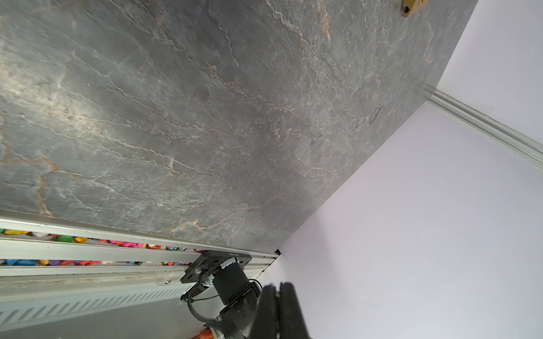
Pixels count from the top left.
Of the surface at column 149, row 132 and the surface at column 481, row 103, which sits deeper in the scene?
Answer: surface at column 481, row 103
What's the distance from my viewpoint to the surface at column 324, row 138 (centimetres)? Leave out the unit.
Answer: 40.1
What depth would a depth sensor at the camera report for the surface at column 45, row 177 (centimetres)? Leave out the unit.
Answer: 15.6
